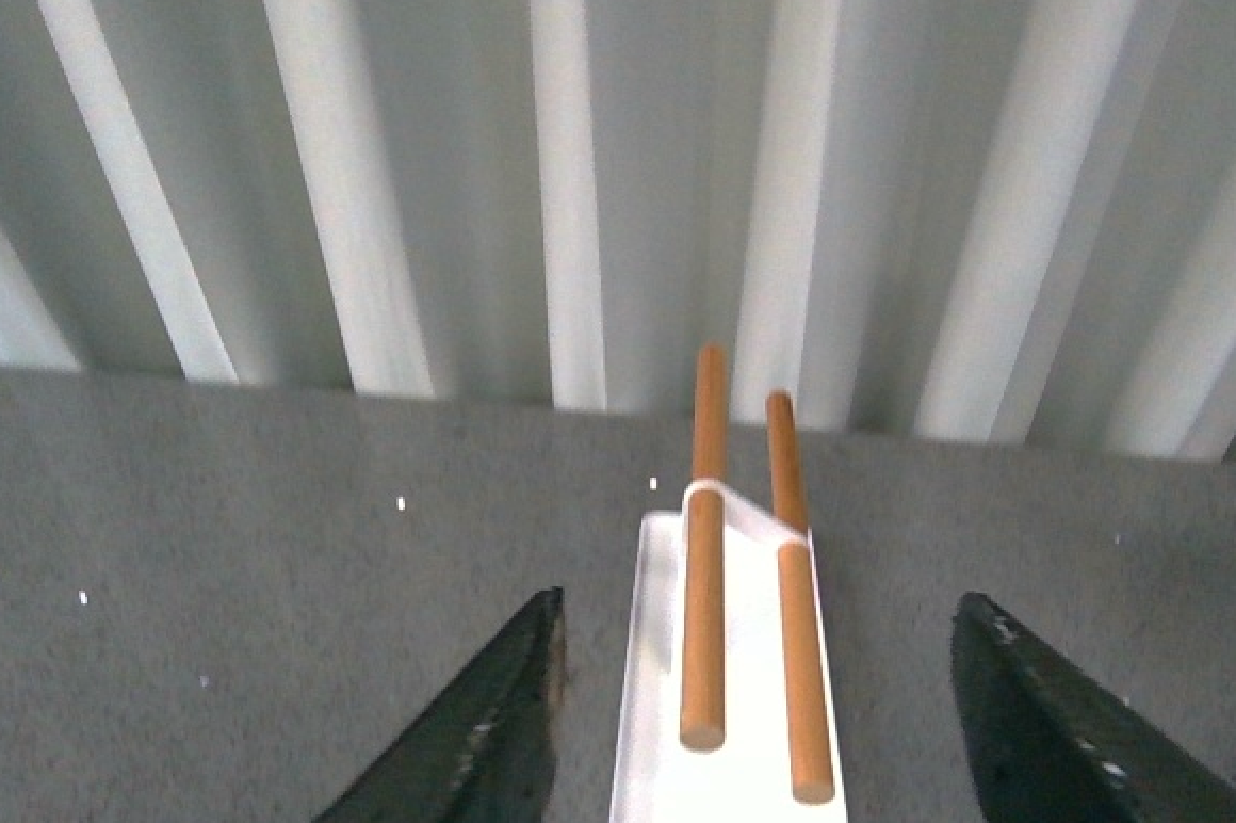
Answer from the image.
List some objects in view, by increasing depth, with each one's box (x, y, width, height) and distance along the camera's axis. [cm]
wooden dowel: [680, 343, 47, 408], 27.9 cm
wooden dowel: [767, 392, 68, 412], 31.5 cm

